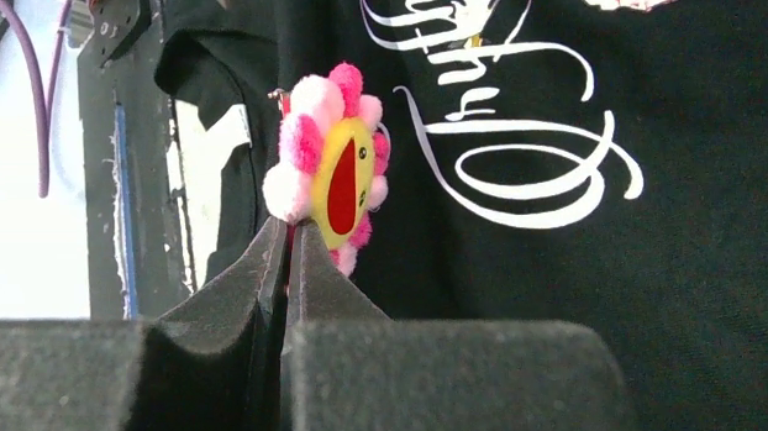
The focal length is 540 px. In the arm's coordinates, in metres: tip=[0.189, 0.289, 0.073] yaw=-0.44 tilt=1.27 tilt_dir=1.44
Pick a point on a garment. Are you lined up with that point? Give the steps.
Garment: at (574, 14)
Spot straight below the gripper: (362, 240)
Gap right in the image ≈ 0.063 m
Gap up in the image ≈ 0.066 m
Image right, in the arm's axes = (cos(yaw), sin(yaw)) = (cos(-0.44), sin(-0.44)) = (0.905, -0.426)
Image up, in the arm's axes = (-sin(yaw), cos(yaw)) = (0.426, 0.905)
Move = gap right * image right + gap up * image up = 0.063 * (0.905, -0.426) + 0.066 * (0.426, 0.905) = (0.085, 0.033) m
Goal = tip + move = (0.189, 0.289) + (0.085, 0.033) = (0.274, 0.322) m
Distance to move = sqrt(0.085^2 + 0.033^2) = 0.091 m
Lined up (within 0.02 m)? 0.091 >= 0.02, so no
